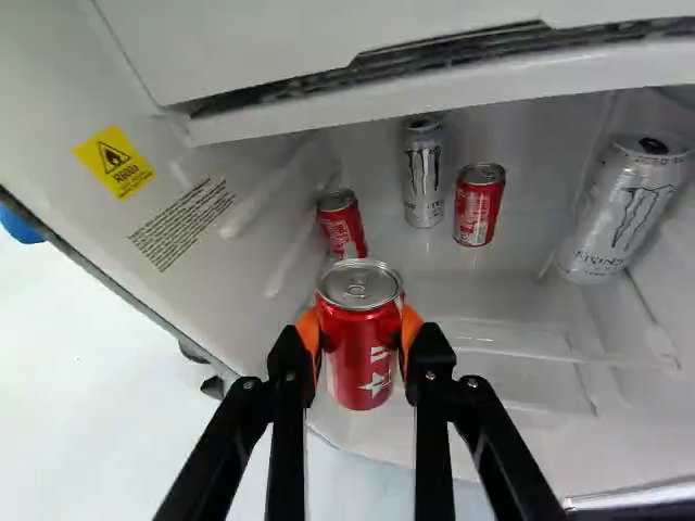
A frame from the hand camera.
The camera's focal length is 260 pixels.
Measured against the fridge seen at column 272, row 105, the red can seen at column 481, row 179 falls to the right in the image.
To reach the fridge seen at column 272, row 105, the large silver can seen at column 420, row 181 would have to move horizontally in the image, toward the left.
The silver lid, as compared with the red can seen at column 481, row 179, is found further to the left in the image.
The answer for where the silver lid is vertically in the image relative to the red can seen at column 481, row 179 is down.
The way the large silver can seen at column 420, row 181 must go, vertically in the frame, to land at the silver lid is down.
